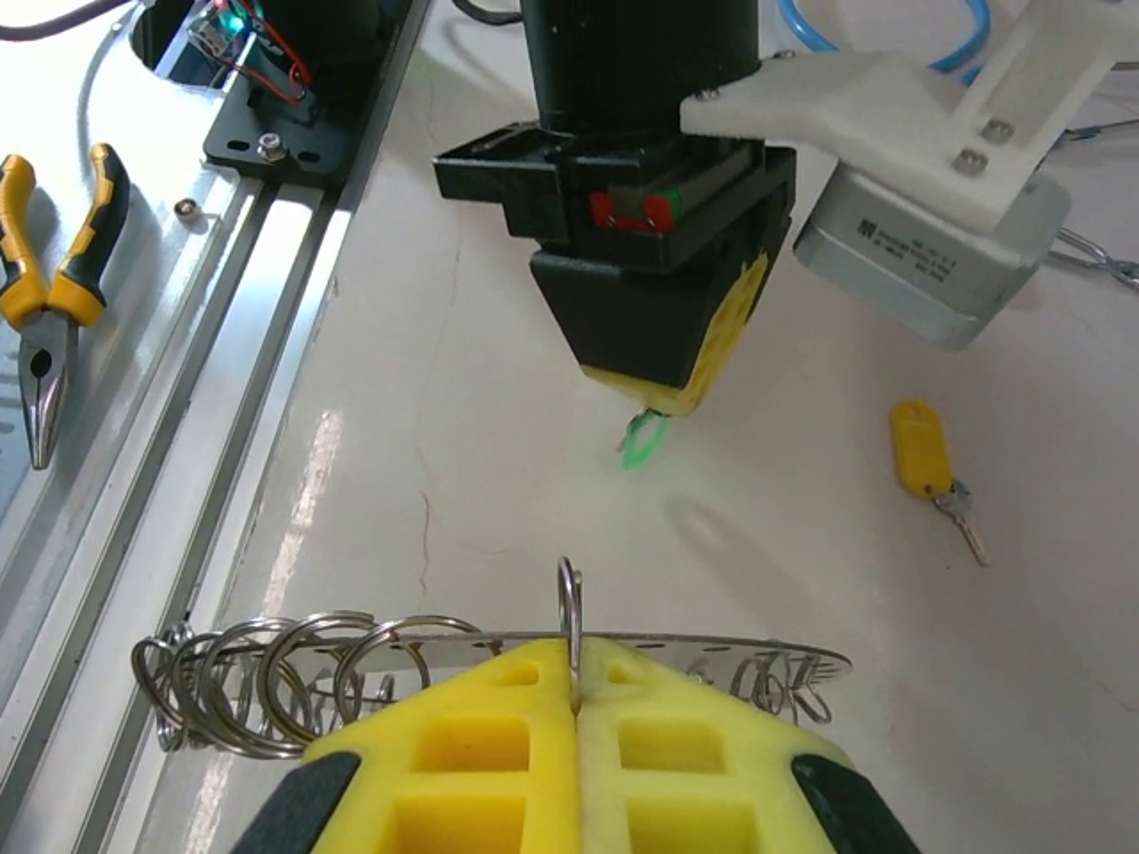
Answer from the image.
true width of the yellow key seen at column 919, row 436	2.3 cm.
